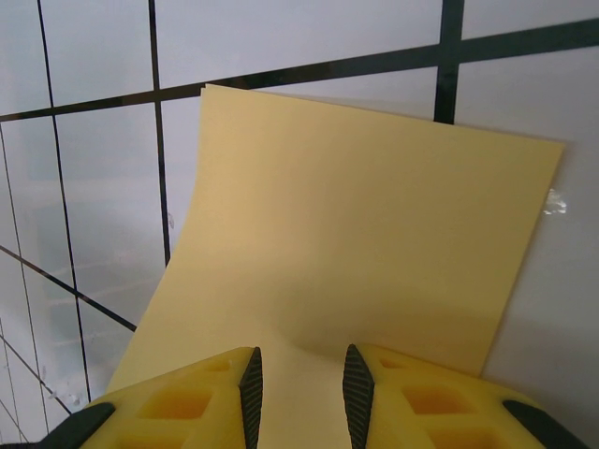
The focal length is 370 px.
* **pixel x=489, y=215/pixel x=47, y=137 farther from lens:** pixel x=47, y=137
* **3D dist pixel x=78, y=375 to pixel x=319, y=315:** 0.21 metres
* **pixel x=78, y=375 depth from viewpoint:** 0.23 metres
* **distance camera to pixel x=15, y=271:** 0.29 metres
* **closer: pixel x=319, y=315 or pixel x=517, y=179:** pixel x=517, y=179
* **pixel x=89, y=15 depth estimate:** 0.15 metres
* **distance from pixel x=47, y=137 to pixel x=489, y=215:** 0.22 metres
